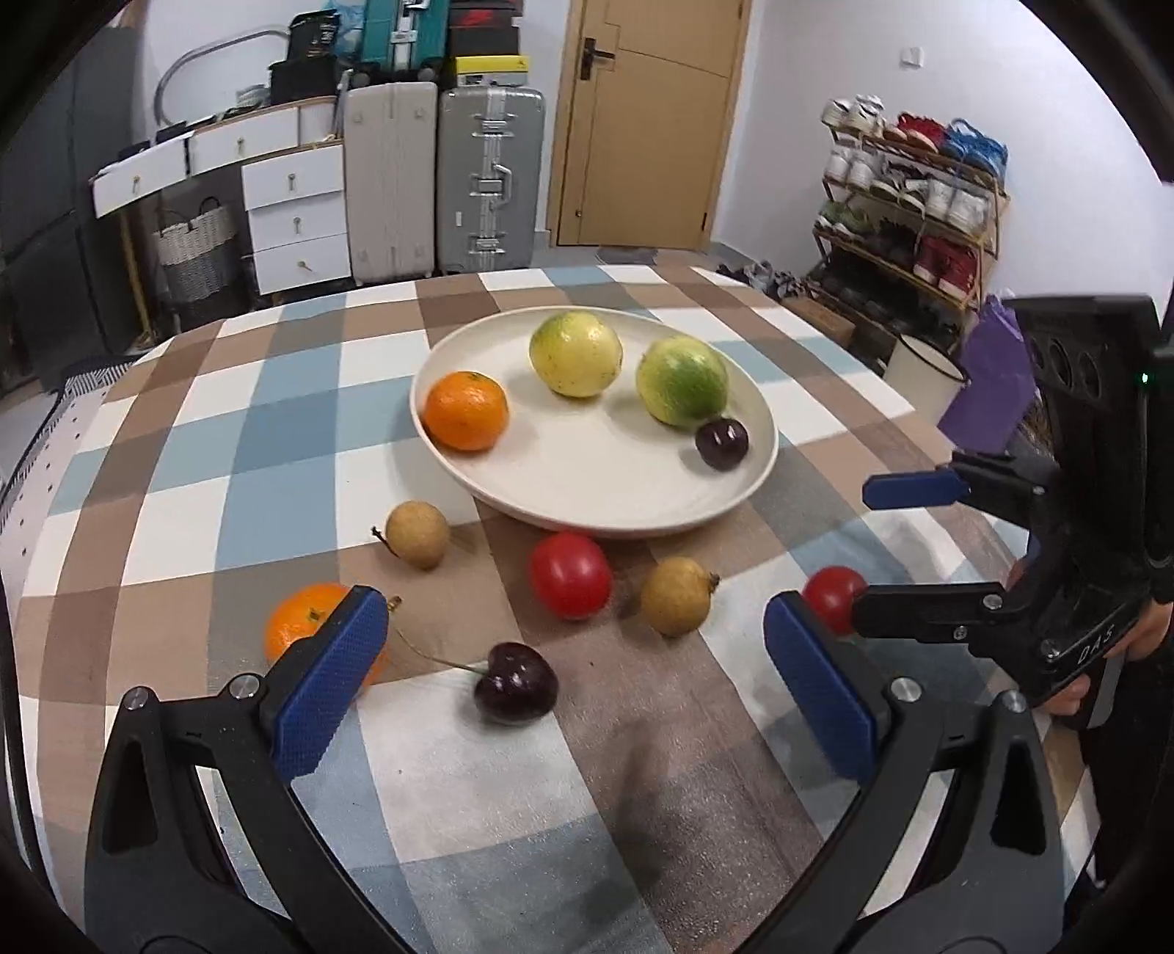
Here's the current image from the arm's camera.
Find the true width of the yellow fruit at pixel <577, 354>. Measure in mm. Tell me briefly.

Around 60 mm across.

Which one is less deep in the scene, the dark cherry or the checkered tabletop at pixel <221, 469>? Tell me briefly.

The dark cherry is closest.

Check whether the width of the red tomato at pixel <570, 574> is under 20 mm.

No

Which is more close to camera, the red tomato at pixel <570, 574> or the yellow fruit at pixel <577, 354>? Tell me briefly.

The red tomato is closer to the camera.

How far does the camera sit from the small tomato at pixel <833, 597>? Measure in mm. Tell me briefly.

173 mm.

